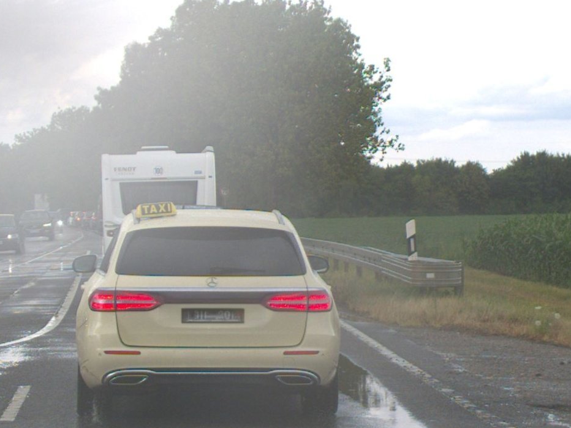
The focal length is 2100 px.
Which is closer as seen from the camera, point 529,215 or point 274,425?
point 274,425

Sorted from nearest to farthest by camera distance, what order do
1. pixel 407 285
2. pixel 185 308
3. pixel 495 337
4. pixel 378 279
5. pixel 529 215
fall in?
pixel 185 308
pixel 495 337
pixel 407 285
pixel 378 279
pixel 529 215

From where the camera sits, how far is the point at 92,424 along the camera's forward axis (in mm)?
13917

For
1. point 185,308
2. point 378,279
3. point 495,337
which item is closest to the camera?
point 185,308

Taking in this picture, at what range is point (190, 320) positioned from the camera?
13746 millimetres

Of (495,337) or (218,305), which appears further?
(495,337)

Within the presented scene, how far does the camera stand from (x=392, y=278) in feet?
109

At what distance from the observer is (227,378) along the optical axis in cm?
1364

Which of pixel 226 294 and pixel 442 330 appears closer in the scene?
pixel 226 294

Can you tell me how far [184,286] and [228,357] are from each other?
55cm

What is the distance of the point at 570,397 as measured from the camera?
16.4 m

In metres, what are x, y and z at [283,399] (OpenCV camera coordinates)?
(-0.02, 1.20, 13.67)

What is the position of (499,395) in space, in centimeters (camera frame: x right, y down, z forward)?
(166, 140, 1639)

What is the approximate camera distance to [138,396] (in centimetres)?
1441

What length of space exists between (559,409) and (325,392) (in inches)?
88.8

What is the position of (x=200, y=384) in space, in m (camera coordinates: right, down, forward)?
(-0.56, 1.11, 13.67)

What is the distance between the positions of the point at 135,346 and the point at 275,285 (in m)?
1.00

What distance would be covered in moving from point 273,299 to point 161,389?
3.09 feet

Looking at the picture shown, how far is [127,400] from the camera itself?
14.2m

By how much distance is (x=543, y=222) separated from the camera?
195ft

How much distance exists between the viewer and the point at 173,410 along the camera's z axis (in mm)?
13588

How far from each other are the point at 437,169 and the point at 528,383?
11118mm

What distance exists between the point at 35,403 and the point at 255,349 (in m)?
2.70
